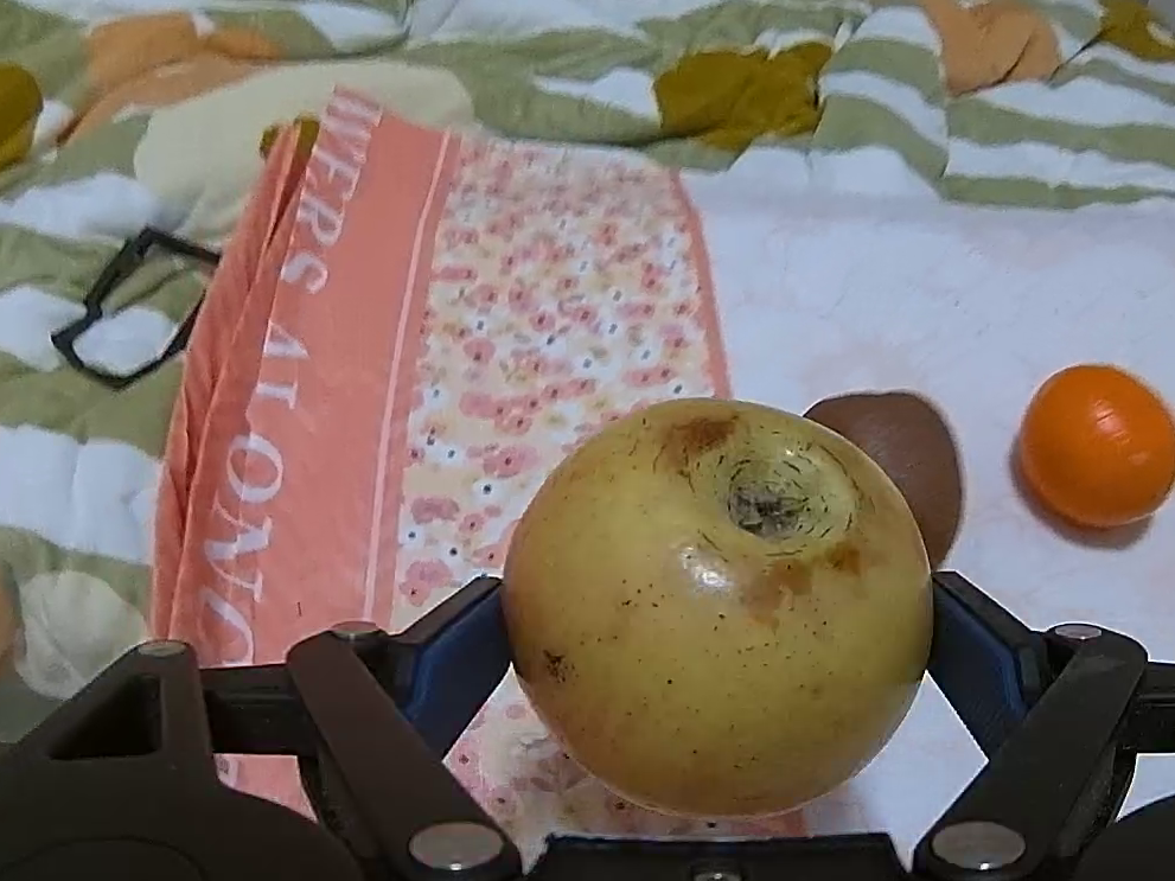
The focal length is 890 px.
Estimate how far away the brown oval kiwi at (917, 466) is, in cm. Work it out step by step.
Actual span ≈ 4.9 cm
Opposite edges: (855, 393), (961, 518)
Span in pixels = √((961 − 855)² + (518 − 393)²) = 164 px
Depth = focal length × actual span ÷ span in pixels = 890 × 4.9 ÷ 164 = 26.6 cm
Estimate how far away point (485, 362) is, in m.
0.30
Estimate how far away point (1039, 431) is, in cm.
28.2
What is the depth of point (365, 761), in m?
0.07
